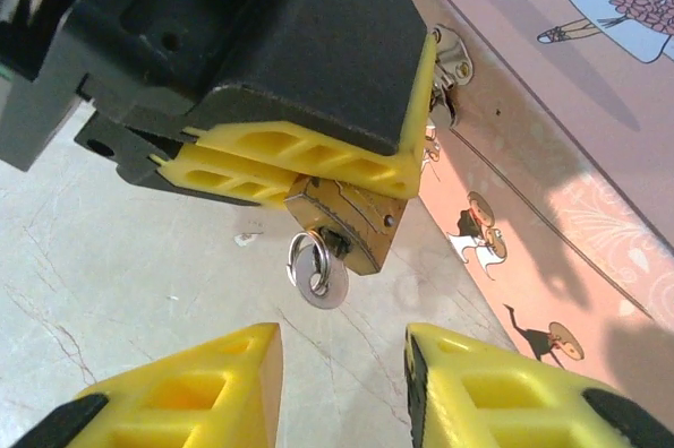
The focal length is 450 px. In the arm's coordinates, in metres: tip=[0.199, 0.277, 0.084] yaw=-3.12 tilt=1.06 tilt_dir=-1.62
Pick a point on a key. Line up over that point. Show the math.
Key: pixel (320, 277)
Where the gripper would land: (320, 398)
Offset right in the image ≈ -0.005 m
Offset up in the image ≈ 0.019 m
Image right, in the arm's axes = (cos(yaw), sin(yaw)) = (cos(-3.12), sin(-3.12)) = (-1.000, -0.022)
Image up, in the arm's axes = (-sin(yaw), cos(yaw)) = (0.022, -1.000)
Move = offset right × image right + offset up × image up = -0.005 × (-1.000, -0.022) + 0.019 × (0.022, -1.000) = (0.005, -0.019) m
Goal = tip + move = (0.199, 0.277) + (0.005, -0.019) = (0.204, 0.258) m
Length of the move = √(0.005² + (-0.019)²) = 0.01965 m
Lined up before the move (within 0.02 m)? 0.01965 < 0.02, so yes
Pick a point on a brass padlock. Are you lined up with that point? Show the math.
Brass padlock: pixel (348, 223)
Where the gripper would land: (320, 398)
Offset right in the image ≈ 0.002 m
Offset up in the image ≈ 0.028 m
Image right, in the arm's axes = (cos(yaw), sin(yaw)) = (cos(-3.12), sin(-3.12)) = (-1.000, -0.022)
Image up, in the arm's axes = (-sin(yaw), cos(yaw)) = (0.022, -1.000)
Move = offset right × image right + offset up × image up = 0.002 × (-1.000, -0.022) + 0.028 × (0.022, -1.000) = (-0.001, -0.028) m
Goal = tip + move = (0.199, 0.277) + (-0.001, -0.028) = (0.198, 0.249) m
Length of the move = √((-0.001)² + (-0.028)²) = 0.028 m
Lined up (within 0.02 m)? 0.028 ≥ 0.02, so no
